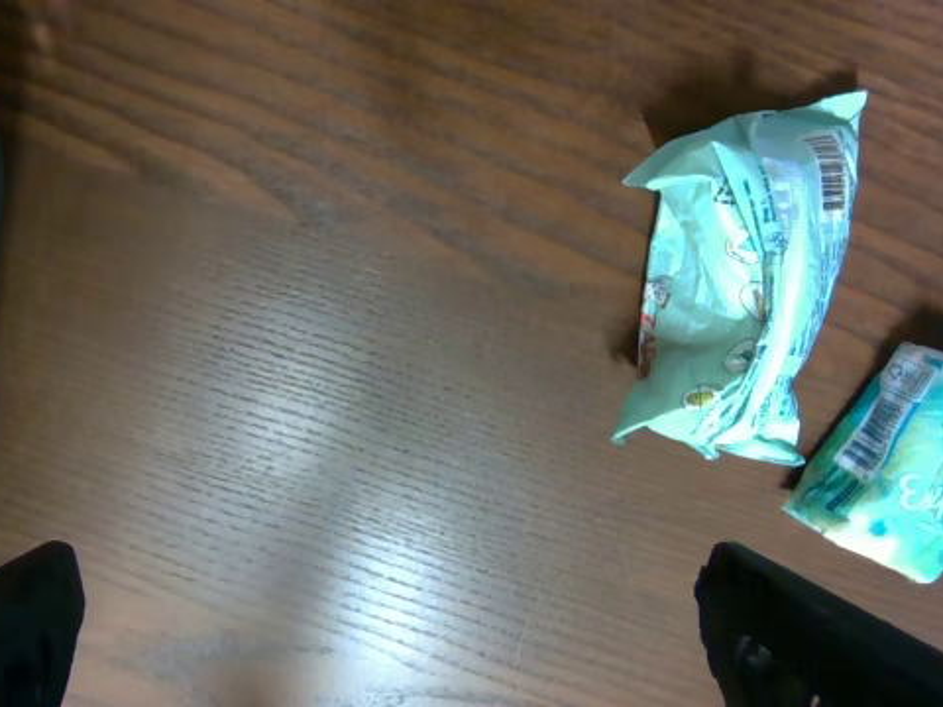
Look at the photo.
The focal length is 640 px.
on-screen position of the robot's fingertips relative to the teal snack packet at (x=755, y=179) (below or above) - below
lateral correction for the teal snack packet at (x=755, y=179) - right
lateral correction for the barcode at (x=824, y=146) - right
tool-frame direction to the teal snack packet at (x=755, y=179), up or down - up
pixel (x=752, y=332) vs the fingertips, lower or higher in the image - higher
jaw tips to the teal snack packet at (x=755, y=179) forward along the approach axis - 115 mm
